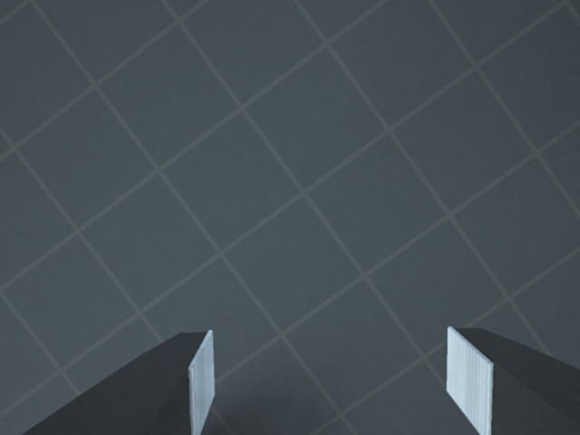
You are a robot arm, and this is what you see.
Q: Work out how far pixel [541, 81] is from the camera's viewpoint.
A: About 0.180 meters.
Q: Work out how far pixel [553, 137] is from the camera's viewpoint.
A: About 0.181 meters.
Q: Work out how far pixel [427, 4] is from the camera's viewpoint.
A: About 0.178 meters.
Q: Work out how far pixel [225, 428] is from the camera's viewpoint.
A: About 0.192 meters.
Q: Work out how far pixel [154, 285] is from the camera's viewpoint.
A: About 0.188 meters.
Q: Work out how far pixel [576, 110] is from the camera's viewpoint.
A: About 0.180 meters.
